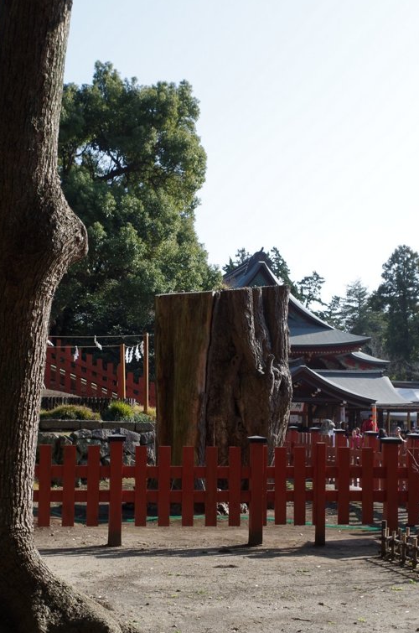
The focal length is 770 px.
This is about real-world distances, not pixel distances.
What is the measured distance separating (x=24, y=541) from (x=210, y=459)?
4.35 meters

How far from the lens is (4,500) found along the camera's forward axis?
4.76m

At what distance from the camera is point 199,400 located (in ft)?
37.8

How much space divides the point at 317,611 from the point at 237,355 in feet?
20.4

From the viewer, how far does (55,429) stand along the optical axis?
14617 mm

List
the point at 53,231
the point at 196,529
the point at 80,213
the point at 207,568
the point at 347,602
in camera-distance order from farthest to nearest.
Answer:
the point at 80,213, the point at 196,529, the point at 207,568, the point at 347,602, the point at 53,231

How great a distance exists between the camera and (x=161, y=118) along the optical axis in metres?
26.4

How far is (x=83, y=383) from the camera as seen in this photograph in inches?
792

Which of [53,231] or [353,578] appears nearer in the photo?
[53,231]

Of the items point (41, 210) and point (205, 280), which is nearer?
point (41, 210)

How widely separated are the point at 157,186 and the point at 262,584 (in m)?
21.9

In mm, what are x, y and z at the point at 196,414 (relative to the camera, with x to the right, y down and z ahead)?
(-194, 1464, 11508)

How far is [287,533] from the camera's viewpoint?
989 centimetres

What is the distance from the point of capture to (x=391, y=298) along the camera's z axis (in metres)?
67.3

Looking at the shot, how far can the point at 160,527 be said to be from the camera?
383 inches

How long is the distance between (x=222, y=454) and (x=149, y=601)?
5816mm

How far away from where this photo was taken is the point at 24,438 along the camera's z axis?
16.0 ft

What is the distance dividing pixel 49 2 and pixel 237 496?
5.92 meters

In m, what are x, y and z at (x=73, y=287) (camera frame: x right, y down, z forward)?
(-4.35, -0.94, 24.59)

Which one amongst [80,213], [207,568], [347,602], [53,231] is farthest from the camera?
[80,213]

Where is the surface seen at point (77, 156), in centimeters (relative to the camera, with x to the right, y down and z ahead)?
(-453, -548, 2654)

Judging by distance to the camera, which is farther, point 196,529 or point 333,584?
point 196,529

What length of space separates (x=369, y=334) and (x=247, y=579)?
65058 millimetres
